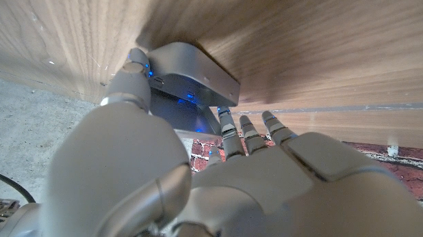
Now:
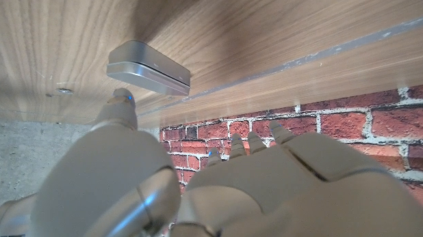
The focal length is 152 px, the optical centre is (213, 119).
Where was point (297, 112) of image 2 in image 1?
[391, 155]
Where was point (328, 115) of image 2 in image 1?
out of view
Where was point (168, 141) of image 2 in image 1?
[202, 143]
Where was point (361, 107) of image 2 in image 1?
out of view
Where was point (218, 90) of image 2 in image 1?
[296, 112]
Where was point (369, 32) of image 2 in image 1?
out of view
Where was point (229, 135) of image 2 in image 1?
hidden
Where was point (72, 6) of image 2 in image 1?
out of view
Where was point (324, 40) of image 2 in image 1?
out of view
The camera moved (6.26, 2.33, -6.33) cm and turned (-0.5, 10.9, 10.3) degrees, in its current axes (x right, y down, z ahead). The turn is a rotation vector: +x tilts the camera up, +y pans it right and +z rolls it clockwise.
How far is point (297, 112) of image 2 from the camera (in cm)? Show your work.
In image 1: (391, 155)
Lens distortion: small
Corrected for the turn = (391, 155) rotated by (0.5, -10.9, -10.3) degrees = (337, 123)
Parallax in x = 337 - 297 = 40 px
Pixels from centre = 337 - 213 = 124 px
Depth = (focal length * move right - pixels from centre * move ahead) / parallax = (152 * 6.26 - 124 * (-6.33)) / 40 = (951.52 - (-784.92)) / 40 = 1736.44 / 40 = 43.4 cm
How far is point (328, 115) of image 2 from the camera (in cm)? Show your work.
In image 1: out of view, so can't triangulate
Depth ~ 38.9 cm
